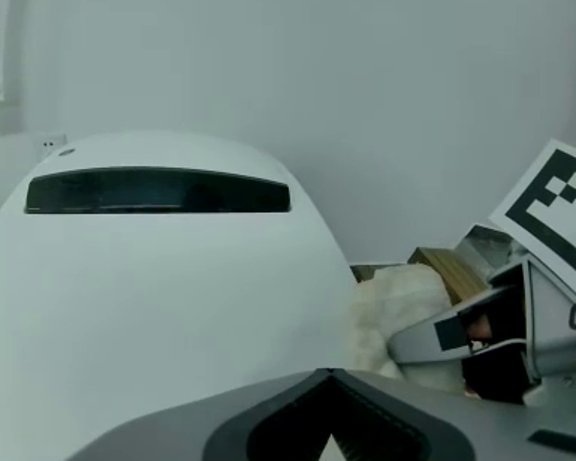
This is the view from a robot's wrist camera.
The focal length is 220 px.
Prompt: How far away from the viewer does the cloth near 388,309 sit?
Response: The cloth near 388,309 sits about 16.3 centimetres away.

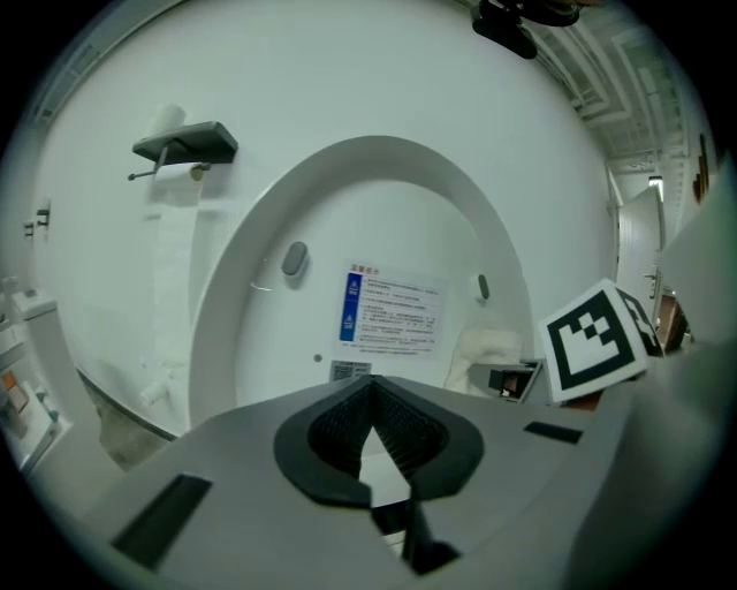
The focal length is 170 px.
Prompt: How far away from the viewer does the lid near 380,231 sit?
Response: The lid near 380,231 sits about 20.9 centimetres away.

